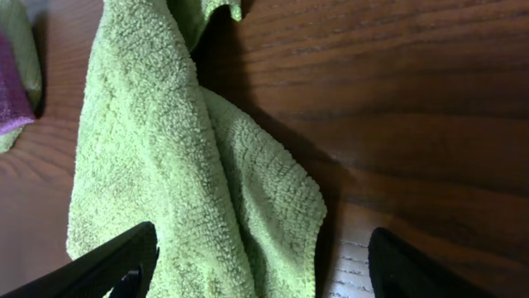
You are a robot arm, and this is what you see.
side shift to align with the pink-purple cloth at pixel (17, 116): left by 25.7 centimeters
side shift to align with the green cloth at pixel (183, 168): left by 3.7 centimeters
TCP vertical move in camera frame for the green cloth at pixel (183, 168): up
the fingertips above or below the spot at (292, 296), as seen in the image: above
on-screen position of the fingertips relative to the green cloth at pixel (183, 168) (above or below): below
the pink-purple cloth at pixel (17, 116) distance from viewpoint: 27.8 centimeters
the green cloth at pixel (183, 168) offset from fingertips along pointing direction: 3.7 centimeters
